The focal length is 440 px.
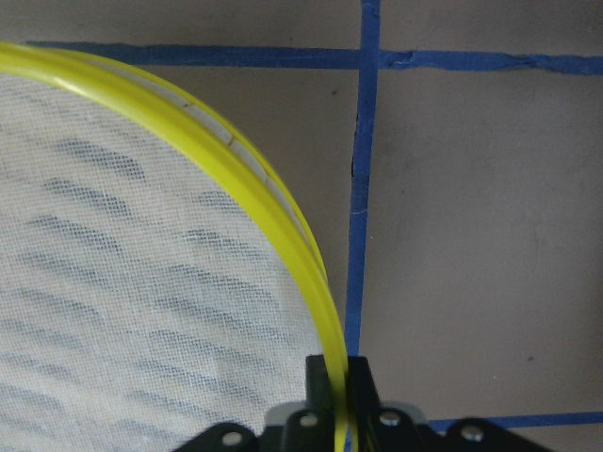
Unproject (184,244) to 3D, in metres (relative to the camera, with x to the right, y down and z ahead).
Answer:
(-0.041, 0.006, 0.152)

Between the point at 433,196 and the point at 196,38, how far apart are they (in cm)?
15.8

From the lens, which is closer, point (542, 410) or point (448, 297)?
point (448, 297)

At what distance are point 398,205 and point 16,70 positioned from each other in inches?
7.92

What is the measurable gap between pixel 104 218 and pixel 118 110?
0.06 m

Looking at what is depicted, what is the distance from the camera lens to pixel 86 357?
169 millimetres

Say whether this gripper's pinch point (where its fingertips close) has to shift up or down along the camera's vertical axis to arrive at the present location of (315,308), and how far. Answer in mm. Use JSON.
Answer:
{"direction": "up", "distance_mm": 34}

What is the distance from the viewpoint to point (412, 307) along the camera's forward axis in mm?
281

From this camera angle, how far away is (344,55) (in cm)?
23.4

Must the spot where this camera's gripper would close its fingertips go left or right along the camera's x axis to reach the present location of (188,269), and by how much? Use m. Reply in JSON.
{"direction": "left", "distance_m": 0.052}

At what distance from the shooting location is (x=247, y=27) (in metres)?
0.23

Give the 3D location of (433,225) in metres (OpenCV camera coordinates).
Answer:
(0.079, 0.000, 0.266)

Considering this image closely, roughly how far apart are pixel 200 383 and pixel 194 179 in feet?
0.26

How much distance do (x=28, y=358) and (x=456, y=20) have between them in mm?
255

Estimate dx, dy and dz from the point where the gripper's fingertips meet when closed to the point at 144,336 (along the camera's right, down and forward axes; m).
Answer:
(-0.072, -0.016, 0.006)

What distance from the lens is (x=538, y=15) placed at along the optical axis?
0.23m

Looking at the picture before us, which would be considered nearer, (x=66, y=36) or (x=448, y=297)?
(x=66, y=36)

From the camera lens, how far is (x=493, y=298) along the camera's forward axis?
28.4cm

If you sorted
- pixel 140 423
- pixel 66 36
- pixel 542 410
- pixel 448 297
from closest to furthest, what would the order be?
pixel 140 423
pixel 66 36
pixel 448 297
pixel 542 410

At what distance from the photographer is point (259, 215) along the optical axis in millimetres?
115

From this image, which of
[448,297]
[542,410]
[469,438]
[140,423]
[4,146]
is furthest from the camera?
[542,410]

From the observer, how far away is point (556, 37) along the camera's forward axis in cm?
23.9

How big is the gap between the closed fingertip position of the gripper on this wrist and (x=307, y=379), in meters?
0.02

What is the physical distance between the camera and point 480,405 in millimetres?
308

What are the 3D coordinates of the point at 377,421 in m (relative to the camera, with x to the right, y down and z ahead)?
(0.019, 0.050, 0.113)

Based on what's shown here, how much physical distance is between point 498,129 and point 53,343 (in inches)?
9.67

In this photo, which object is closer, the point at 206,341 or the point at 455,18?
the point at 206,341
